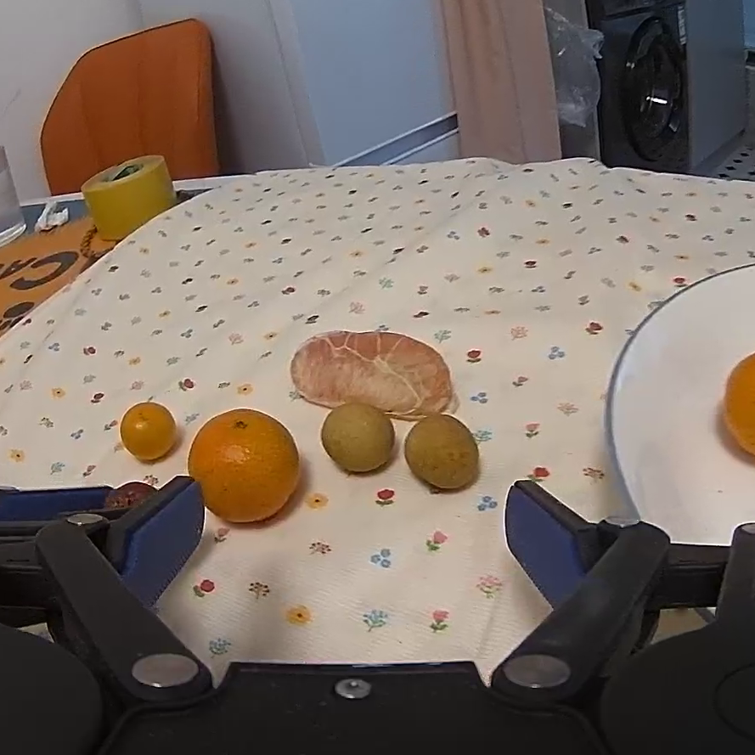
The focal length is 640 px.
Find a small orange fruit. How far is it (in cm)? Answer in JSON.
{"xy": [242, 456], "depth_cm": 21.6}
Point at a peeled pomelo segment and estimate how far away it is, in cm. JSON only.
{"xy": [388, 371], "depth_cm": 26.4}
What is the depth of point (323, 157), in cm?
101.1
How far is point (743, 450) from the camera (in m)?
0.194
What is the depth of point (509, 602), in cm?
17.8
